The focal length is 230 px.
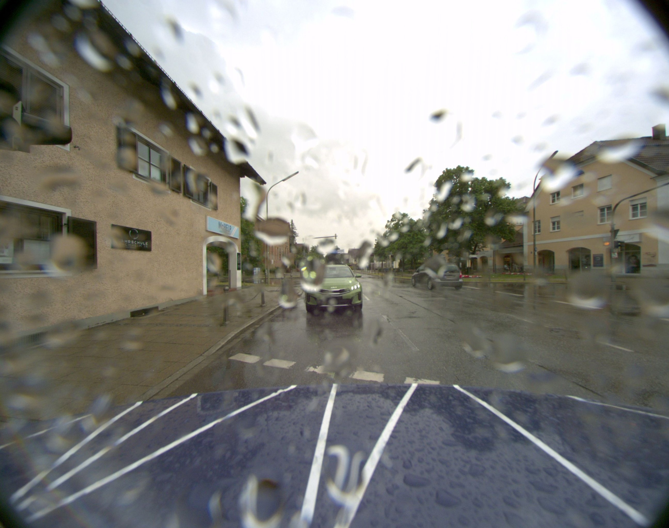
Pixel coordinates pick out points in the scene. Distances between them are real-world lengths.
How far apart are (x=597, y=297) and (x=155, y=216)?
113 feet

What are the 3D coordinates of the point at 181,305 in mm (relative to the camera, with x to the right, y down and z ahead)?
(-5581, 1420, 8510)

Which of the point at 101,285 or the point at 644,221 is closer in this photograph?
the point at 101,285

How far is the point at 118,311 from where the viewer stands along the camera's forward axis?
614 cm

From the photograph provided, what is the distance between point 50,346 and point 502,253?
43.6 m

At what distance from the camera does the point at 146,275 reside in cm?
705

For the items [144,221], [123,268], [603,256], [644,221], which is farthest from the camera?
[603,256]

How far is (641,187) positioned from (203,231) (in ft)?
106

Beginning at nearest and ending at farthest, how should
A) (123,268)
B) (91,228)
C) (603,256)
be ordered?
(91,228), (123,268), (603,256)

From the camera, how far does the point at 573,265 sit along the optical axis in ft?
97.1

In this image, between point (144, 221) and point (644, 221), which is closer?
point (144, 221)

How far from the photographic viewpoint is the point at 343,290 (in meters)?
7.00

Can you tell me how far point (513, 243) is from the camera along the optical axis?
1305 inches

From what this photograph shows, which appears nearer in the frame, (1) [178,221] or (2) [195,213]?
(1) [178,221]

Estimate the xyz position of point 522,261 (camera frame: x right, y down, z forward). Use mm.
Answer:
(28254, -777, 35571)

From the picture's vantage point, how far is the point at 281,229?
207ft

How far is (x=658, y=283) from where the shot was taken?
16.2 meters

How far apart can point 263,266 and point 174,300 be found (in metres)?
33.0

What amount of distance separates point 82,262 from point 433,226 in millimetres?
34127

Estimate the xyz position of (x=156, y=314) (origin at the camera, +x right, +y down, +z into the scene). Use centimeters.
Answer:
(-563, 149, 738)

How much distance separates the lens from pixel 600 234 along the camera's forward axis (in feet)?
72.6

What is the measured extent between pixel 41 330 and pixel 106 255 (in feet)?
6.64

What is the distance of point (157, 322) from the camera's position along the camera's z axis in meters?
6.54
